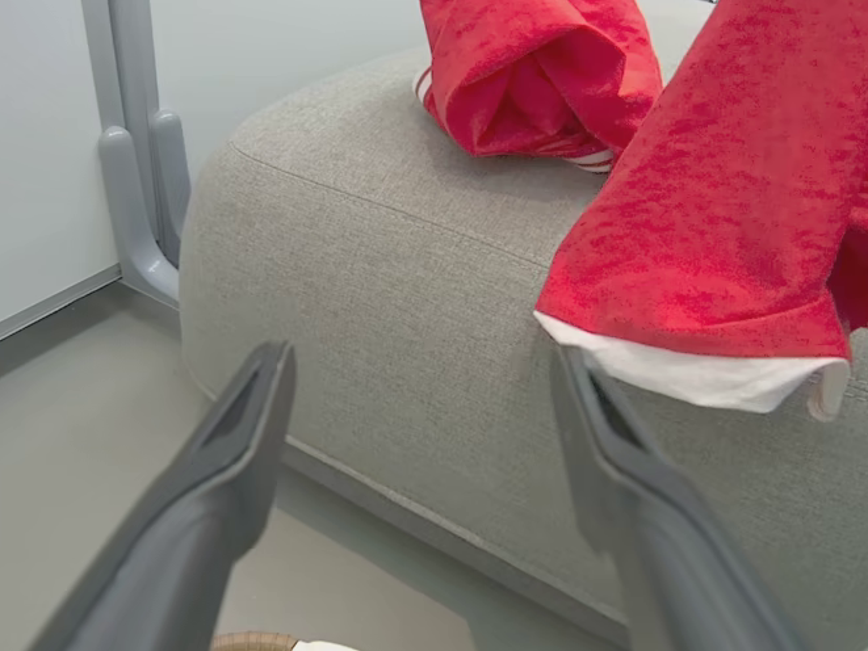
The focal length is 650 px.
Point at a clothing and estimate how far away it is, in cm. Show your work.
Location: (540, 82)
Opposite edges: (432, 55), (656, 64)
Apparent size = √((656 - 432)² + (64 - 55)²) = 224 px
Real size ≈ 12.6 cm
Depth = focal length × real size / apparent size = 650 × 12.6 / 224 = 36.6 cm
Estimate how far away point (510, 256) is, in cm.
36.9
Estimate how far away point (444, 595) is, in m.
0.514
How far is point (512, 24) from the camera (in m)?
0.338
